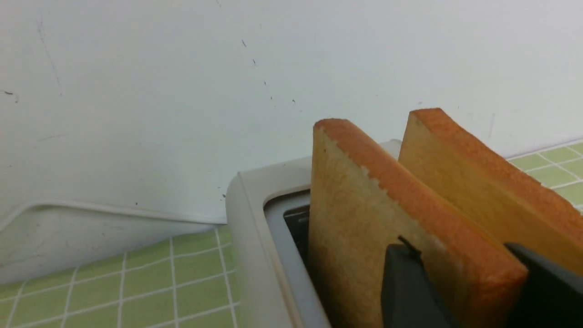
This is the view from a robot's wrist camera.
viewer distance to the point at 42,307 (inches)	15.8
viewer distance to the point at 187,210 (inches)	17.8
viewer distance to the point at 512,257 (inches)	4.1
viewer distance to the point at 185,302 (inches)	15.8
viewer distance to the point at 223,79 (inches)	15.4
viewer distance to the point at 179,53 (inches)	14.5
